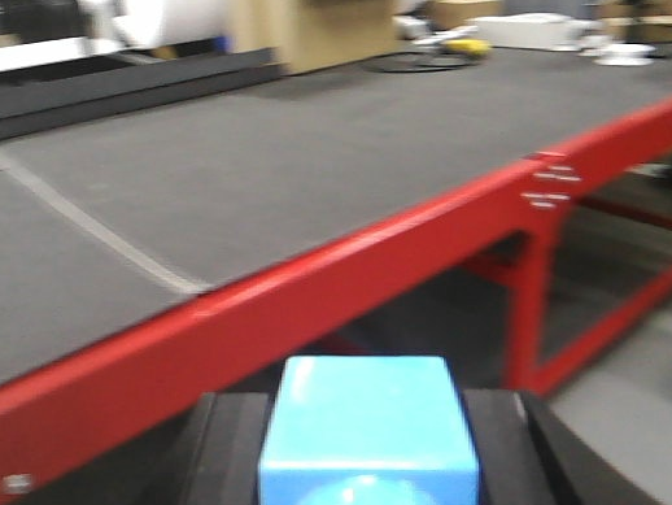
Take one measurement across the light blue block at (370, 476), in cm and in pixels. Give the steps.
True span ≈ 3.1 cm
Edge pixels: (258, 476), (480, 476)
Apparent span = 480 - 258 = 222 px
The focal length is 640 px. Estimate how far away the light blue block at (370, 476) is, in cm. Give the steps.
Distance = focal length × true span / apparent span = 640 × 3.1 / 222 = 8.9 cm
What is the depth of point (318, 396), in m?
0.106
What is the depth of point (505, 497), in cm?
9.1
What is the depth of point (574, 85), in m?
1.503
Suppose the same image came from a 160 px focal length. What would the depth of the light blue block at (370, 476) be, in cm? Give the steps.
Distance = focal length × true span / apparent span = 160 × 3.1 / 222 = 2.2 cm
